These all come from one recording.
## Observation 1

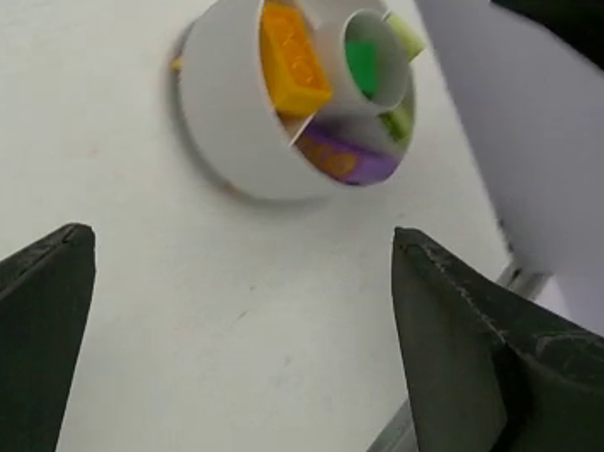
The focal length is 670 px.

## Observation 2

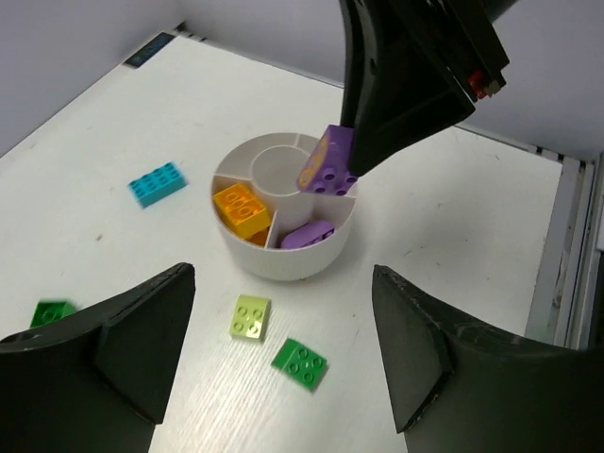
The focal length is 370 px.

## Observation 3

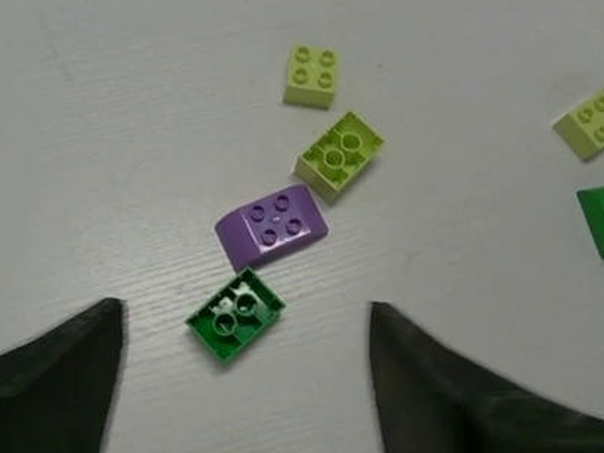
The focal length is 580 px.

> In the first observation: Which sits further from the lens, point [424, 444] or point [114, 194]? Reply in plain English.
Looks like point [114, 194].
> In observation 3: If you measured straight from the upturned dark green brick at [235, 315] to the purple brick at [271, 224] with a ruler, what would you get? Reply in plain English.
approx 5.7 centimeters
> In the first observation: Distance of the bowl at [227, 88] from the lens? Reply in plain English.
About 37.5 centimeters.
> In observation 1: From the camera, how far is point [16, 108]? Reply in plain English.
Somewhere near 35.2 centimeters.
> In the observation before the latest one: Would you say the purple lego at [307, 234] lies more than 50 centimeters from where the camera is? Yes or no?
No.
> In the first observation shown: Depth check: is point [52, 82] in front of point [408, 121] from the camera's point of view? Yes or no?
Yes.
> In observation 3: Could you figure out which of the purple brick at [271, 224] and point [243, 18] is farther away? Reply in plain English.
That would be point [243, 18].
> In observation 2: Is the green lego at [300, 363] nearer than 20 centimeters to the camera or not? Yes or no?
No.
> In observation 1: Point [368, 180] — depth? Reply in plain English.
Point [368, 180] sits about 40.2 centimeters away.
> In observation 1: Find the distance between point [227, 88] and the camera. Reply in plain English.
Looks like 37.5 centimeters.
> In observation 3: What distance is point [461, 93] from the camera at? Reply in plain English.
I'd say 41.0 centimeters.
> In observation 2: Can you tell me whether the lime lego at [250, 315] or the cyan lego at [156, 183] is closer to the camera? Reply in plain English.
Pretty sure it's the lime lego.
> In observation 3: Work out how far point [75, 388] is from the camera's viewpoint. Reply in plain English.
About 10.9 centimeters from the camera.
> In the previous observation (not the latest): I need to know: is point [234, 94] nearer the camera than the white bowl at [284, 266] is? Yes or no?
No.
